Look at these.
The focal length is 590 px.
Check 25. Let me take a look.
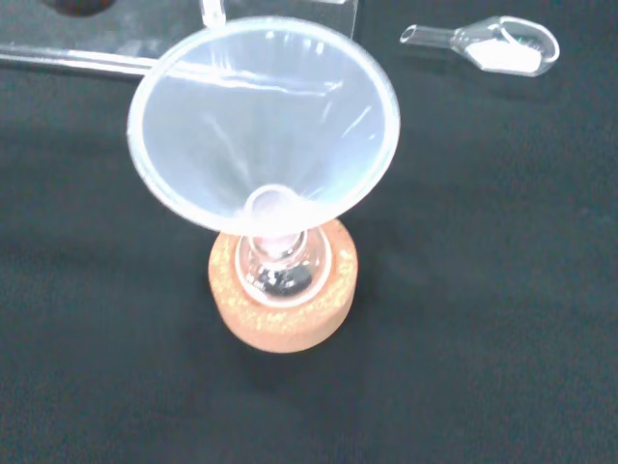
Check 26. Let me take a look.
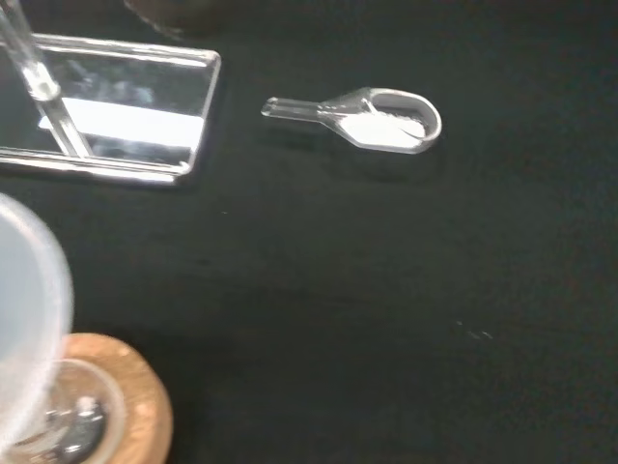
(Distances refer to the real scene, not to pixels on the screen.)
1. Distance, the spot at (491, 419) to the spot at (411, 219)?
0.113 m
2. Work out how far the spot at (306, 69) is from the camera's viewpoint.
0.388 m
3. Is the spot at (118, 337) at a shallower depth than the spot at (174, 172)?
yep
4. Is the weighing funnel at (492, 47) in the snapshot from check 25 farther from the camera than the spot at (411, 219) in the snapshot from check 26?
yep
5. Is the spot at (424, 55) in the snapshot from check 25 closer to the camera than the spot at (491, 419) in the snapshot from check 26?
nope
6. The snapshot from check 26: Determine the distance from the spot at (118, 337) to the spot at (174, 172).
0.101 m
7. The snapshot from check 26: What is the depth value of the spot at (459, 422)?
0.279 m
